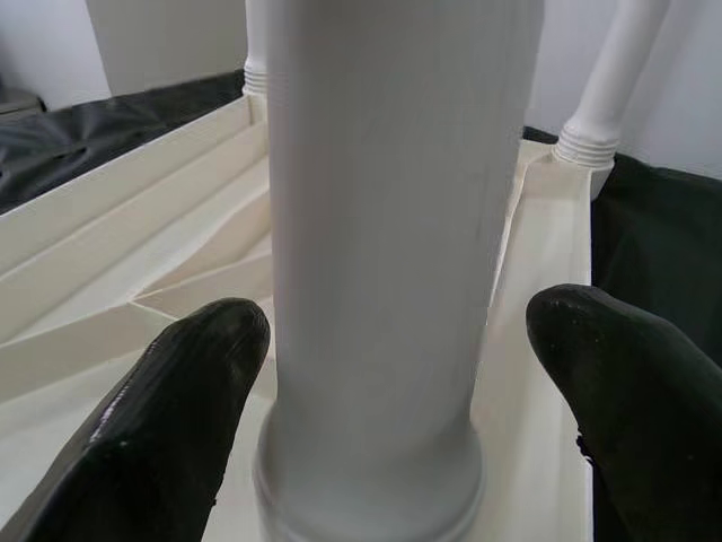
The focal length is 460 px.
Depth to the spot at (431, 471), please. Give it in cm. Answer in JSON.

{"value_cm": 9.1}

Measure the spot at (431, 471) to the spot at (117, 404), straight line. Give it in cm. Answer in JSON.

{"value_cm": 6.0}

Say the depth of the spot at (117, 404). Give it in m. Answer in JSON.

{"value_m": 0.062}

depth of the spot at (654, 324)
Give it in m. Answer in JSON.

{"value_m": 0.074}

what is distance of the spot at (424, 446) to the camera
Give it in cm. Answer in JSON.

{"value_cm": 8.9}

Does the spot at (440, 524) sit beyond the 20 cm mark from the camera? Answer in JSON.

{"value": false}

